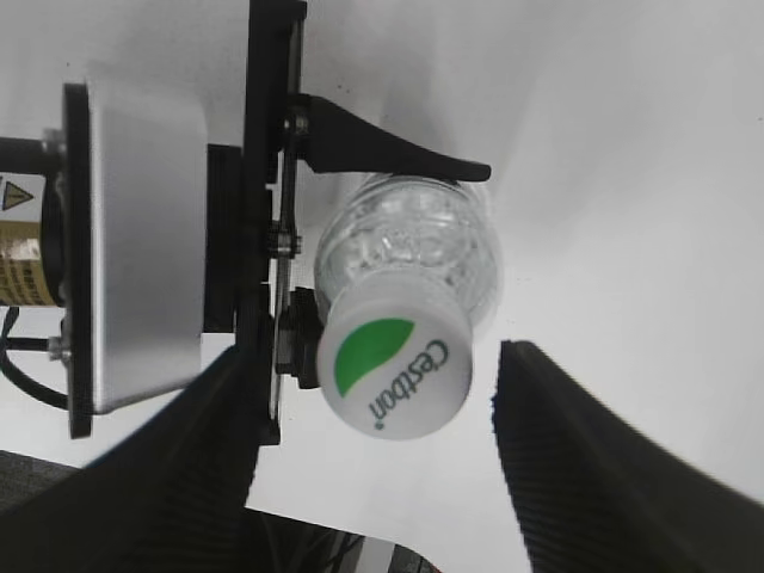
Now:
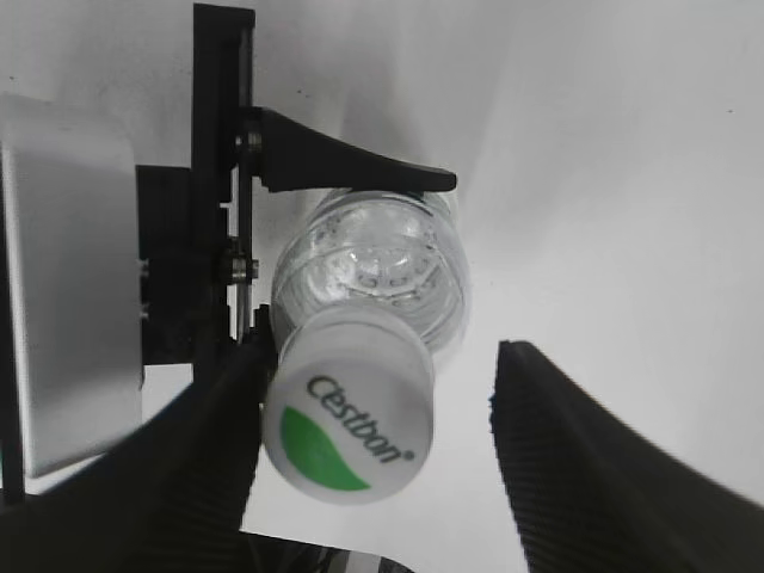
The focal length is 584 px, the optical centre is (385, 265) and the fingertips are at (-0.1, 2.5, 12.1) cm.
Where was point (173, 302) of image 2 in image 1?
[224, 271]
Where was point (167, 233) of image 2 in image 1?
[222, 206]
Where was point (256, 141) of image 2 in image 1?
[303, 125]
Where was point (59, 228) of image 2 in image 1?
[138, 181]
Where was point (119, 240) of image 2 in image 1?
[191, 199]
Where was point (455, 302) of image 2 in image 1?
[488, 284]
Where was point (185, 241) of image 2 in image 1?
[236, 215]
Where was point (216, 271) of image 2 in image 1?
[263, 244]
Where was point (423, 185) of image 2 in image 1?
[458, 175]
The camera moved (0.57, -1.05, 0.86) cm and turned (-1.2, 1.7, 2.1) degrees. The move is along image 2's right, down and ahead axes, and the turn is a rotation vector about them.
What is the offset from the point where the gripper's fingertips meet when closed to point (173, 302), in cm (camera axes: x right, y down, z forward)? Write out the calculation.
In image 1: (224, 271)
Lens distortion: small
Corrected for the turn = (224, 271) rotated by (1.2, -1.7, -2.1) degrees = (205, 265)
Shift in y = 265 - 302 = -37 px
Pixels from centre = 265 - 265 = 0 px
Depth = (focal length × move down - pixels from centre × move ahead) / shift = (584 × (-1.05) - 0 × 0.86) / (-37) = (-613.2 - 0) / (-37) = -613.2 / (-37) = 16.6 cm
Right of the camera = (x - centre x) × depth / focal length = (173 - 385) × 16.6 / 584 = -6.0 cm
Down from the camera = (y - centre y) × depth / focal length = (302 - 265) × 16.6 / 584 = 1.1 cm
From the fingertips = (right, down, depth) - fingertips = (-6.0, 1.1, 16.6) - (-0.1, 2.5, 12.1) = (-5.9, -1.4, 4.5) cm
Is that point where the fingertips would close? no
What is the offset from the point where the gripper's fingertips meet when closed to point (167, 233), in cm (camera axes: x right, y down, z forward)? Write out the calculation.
In image 1: (222, 206)
Lens distortion: small
Corrected for the turn = (222, 206) rotated by (1.2, -1.7, -2.1) degrees = (200, 199)
Shift in y = 199 - 233 = -34 px
Pixels from centre = 199 - 265 = -66 px
Depth = (focal length × move down - pixels from centre × move ahead) / shift = (584 × (-1.05) - (-66) × 0.86) / (-34) = (-613.2 - (-56.76)) / (-34) = -556.44 / (-34) = 16.4 cm
Right of the camera = (x - centre x) × depth / focal length = (167 - 385) × 16.4 / 584 = -6.1 cm
Down from the camera = (y - centre y) × depth / focal length = (233 - 265) × 16.4 / 584 = -0.9 cm
From the fingertips = (right, down, depth) - fingertips = (-6.1, -0.9, 16.4) - (-0.1, 2.5, 12.1) = (-6.0, -3.4, 4.3) cm
Is that point where the fingertips would close? no
